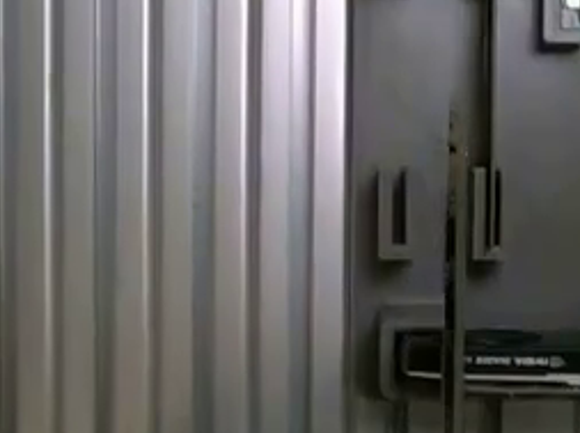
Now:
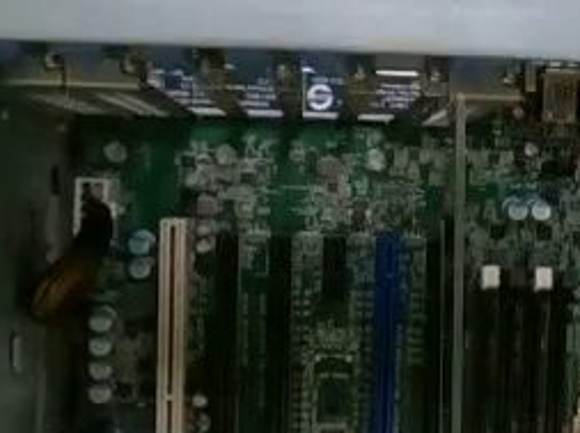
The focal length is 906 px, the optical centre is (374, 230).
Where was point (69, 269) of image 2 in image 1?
out of view
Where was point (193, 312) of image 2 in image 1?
out of view
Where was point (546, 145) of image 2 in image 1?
out of view
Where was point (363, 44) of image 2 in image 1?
out of view
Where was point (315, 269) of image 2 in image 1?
out of view
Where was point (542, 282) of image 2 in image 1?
out of view
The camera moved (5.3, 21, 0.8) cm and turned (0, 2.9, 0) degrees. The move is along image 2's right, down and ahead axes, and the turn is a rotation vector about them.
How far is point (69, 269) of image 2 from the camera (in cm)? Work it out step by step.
Same point in image 1: out of view, so can't triangulate
Depth by eye ≈ 28.1 cm
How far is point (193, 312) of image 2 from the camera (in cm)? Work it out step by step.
Same point in image 1: out of view, so can't triangulate
Depth by eye ≈ 34.8 cm
